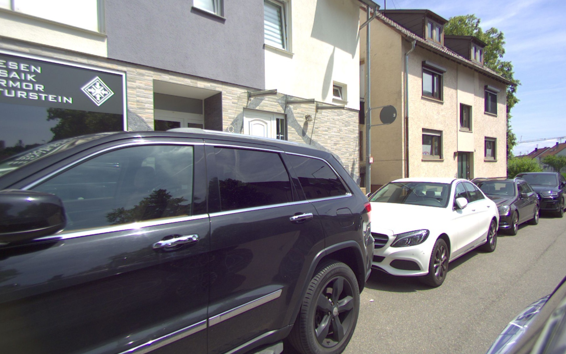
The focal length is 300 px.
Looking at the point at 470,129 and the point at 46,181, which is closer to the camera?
the point at 46,181

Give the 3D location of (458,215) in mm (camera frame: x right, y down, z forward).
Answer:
(2734, 586, 4716)

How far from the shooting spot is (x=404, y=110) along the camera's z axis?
1251 cm

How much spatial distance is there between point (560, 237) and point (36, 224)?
33.6 feet

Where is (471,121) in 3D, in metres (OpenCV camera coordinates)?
(10.41, -2.96, 16.70)

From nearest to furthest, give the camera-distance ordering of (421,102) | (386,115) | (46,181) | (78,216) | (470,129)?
(46,181)
(78,216)
(386,115)
(421,102)
(470,129)

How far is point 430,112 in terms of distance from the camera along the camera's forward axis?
1386 cm

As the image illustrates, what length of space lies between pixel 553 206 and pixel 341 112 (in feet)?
28.3

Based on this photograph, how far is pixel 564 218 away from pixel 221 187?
14.0m

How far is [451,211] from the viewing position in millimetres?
4658

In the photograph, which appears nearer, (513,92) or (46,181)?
(46,181)

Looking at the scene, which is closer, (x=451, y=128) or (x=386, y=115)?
(x=386, y=115)

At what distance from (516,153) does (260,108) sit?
32.0 meters

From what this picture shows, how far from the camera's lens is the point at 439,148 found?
14.8 meters

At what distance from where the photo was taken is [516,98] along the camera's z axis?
92.5ft

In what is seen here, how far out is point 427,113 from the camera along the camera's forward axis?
13607 millimetres

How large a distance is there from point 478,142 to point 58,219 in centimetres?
1963

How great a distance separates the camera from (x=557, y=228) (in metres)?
8.65

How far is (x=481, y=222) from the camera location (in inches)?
213

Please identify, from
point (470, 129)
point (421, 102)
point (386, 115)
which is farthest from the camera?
point (470, 129)

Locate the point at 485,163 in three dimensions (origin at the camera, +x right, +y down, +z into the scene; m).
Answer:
(11.83, -0.78, 17.73)

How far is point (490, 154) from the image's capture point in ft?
61.3

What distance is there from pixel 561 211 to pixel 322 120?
391 inches
